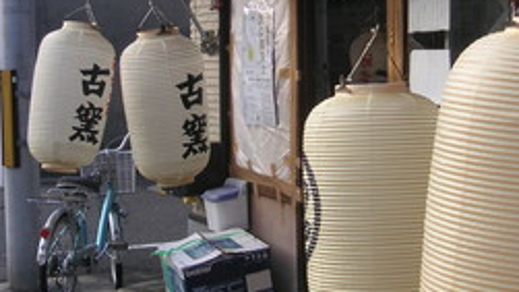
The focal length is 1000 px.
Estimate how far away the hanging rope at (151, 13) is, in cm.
640.0
